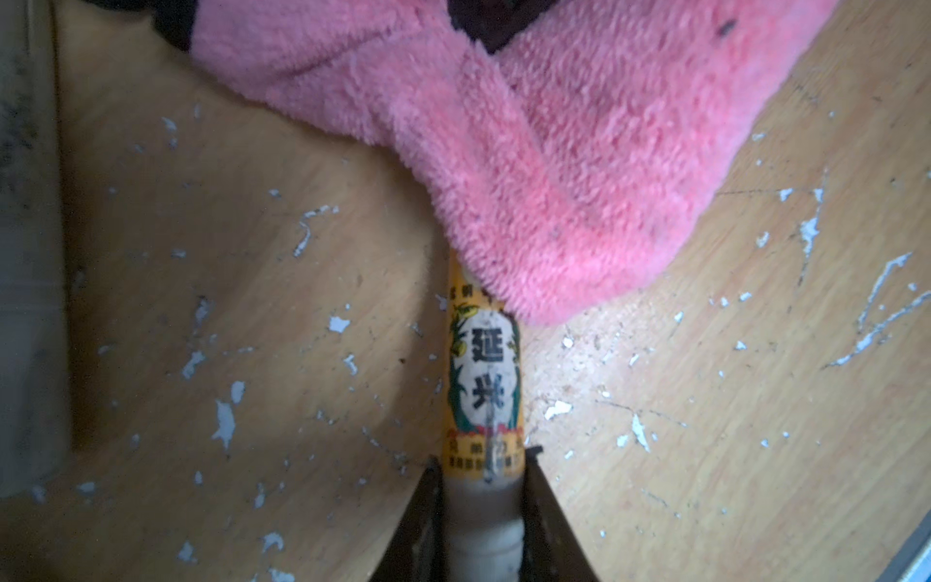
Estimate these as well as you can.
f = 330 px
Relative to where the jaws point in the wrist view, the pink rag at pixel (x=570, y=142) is 8 centimetres up.
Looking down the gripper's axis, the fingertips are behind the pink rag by 3 centimetres.
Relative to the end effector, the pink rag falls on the right.
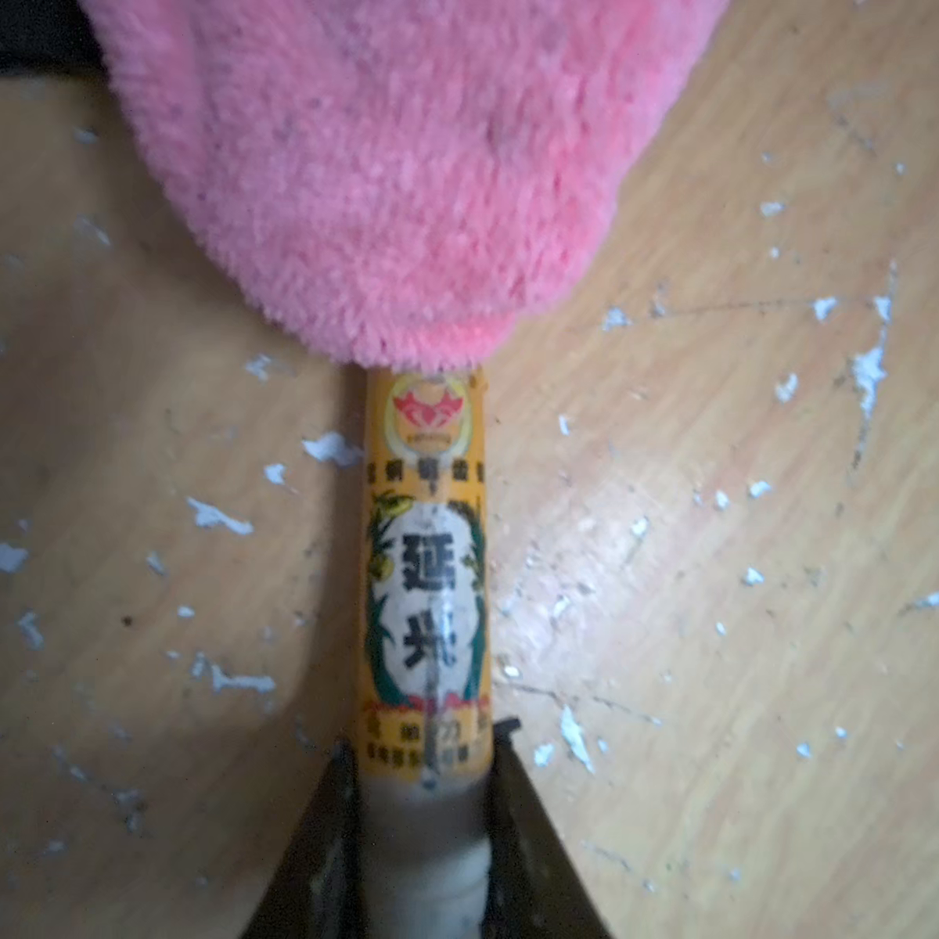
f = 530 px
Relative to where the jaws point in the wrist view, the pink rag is 9 centimetres up.
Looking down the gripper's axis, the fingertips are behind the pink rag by 2 centimetres.
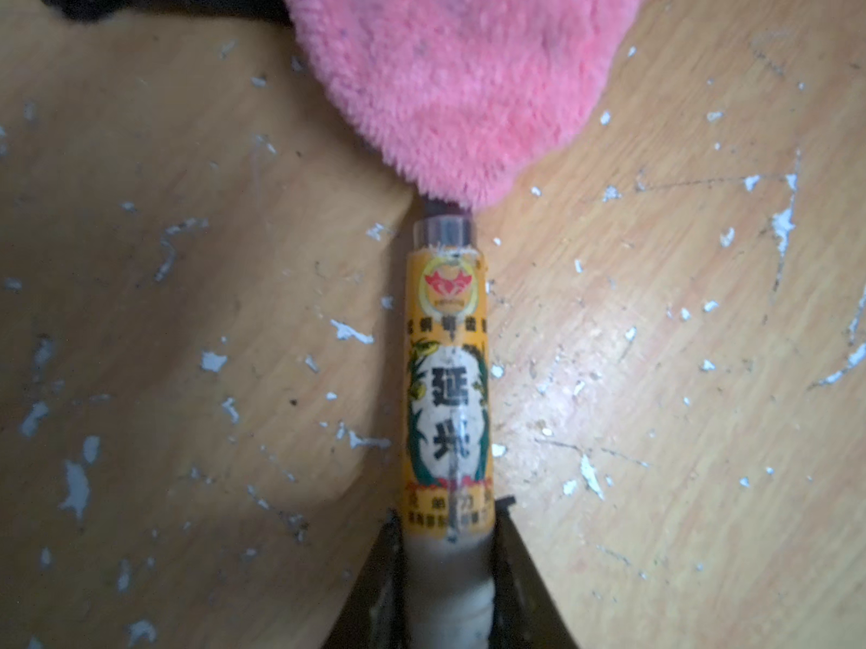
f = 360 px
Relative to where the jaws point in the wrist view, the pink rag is 10 centimetres up.
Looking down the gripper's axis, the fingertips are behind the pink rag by 4 centimetres.
